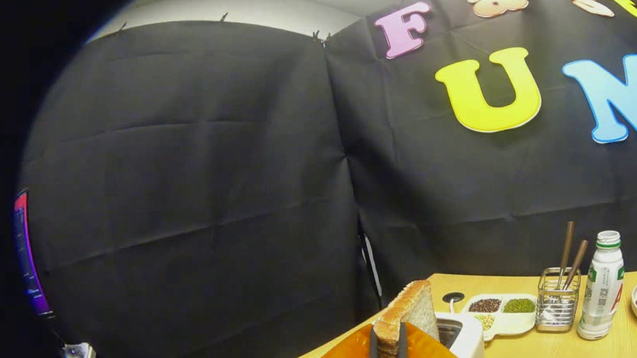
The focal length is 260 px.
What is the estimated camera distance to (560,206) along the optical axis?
43.8 cm

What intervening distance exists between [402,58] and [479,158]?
57.0 cm

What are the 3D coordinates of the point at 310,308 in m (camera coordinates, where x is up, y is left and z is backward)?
(-0.505, 0.053, -0.785)

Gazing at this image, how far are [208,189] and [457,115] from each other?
2.656ft

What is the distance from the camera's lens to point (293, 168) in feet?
3.039

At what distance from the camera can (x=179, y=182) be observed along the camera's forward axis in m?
0.691

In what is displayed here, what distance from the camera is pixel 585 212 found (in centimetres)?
37.3

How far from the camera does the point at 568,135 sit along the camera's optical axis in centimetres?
42.5

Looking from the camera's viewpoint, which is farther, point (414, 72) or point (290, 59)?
point (290, 59)

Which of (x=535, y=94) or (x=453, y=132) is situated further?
(x=453, y=132)

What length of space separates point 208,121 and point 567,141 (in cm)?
106.6

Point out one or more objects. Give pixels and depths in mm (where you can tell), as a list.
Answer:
- green cap (609,243)
- white toaster (467,336): 137 mm
- clear holder (556,309)

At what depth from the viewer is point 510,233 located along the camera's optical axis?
0.544m

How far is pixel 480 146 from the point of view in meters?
0.642

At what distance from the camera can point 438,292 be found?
0.533 metres

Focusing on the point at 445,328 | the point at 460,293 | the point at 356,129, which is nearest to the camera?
the point at 445,328

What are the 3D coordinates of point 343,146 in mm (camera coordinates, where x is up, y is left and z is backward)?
(162, -100, -1094)

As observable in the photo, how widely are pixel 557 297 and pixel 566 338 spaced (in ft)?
0.294
